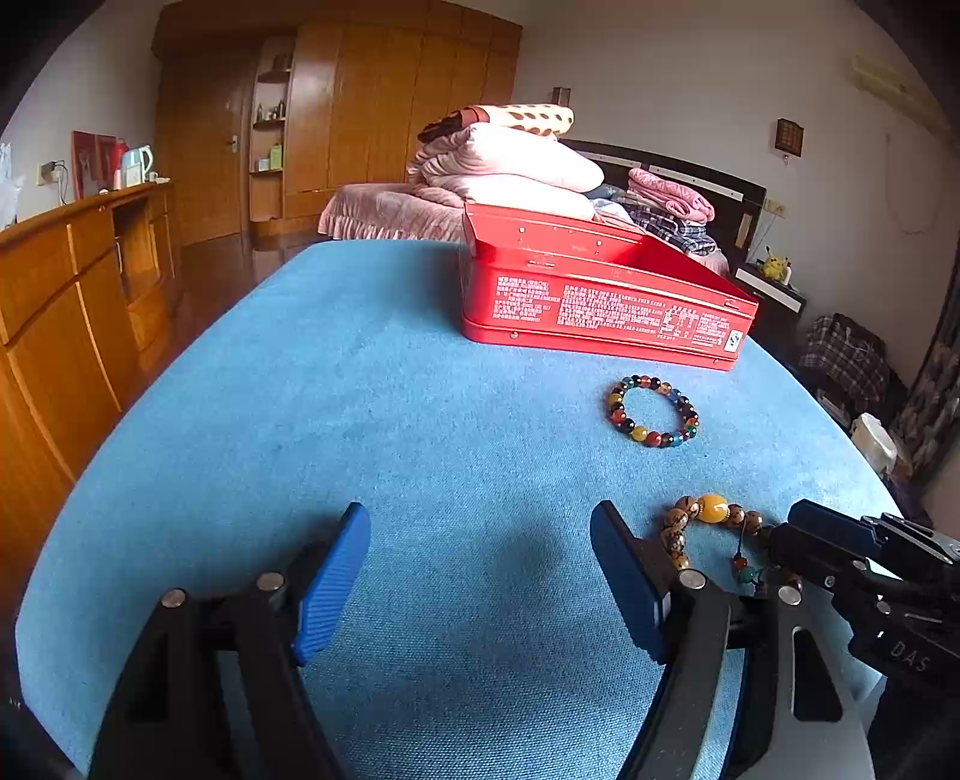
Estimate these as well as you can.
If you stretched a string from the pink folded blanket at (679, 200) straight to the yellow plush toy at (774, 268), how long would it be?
Around 76.0cm.
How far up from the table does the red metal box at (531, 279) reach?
Its top is 6.6cm up.
